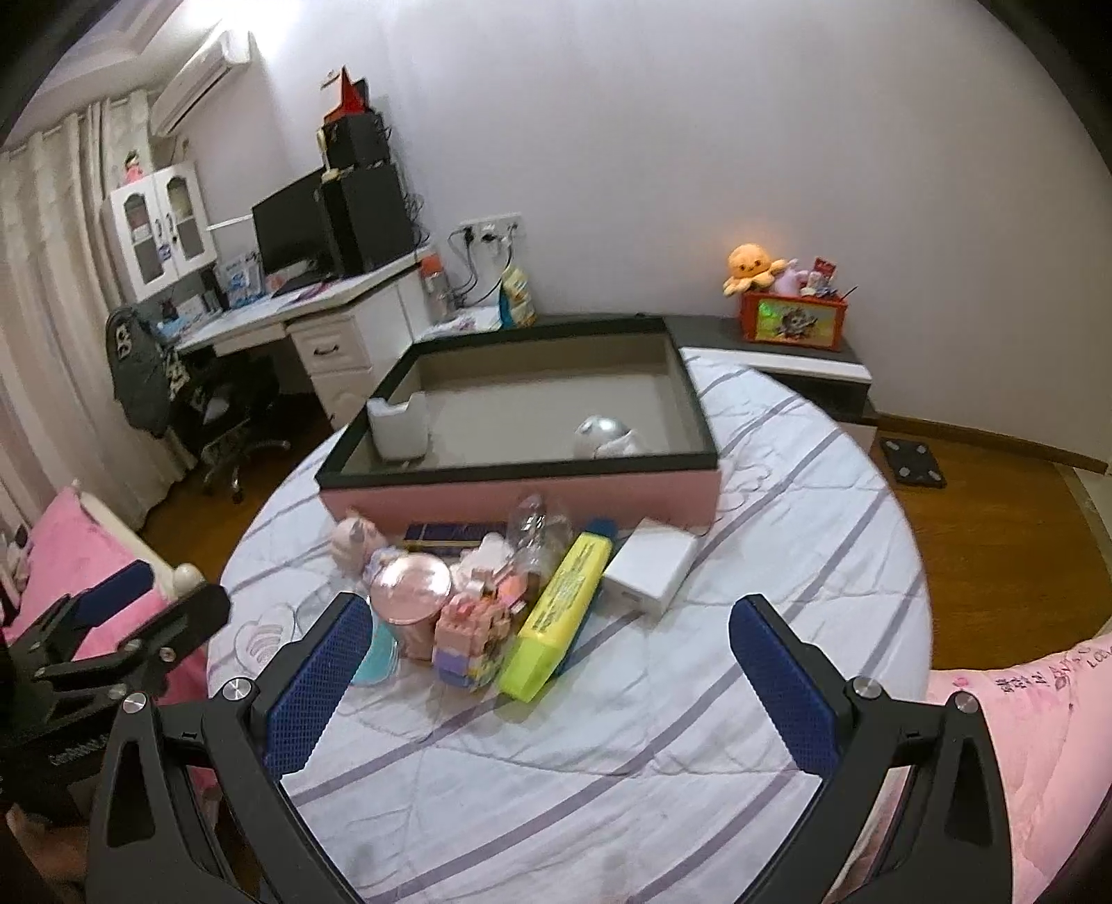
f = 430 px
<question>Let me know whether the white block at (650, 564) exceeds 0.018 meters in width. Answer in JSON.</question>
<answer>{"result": true}</answer>
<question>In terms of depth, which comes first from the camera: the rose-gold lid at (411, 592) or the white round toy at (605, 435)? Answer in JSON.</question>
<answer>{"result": "rose-gold lid"}</answer>
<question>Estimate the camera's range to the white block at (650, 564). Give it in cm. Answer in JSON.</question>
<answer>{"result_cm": 23.3}</answer>
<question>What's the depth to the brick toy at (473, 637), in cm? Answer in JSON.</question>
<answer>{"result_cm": 18.9}</answer>
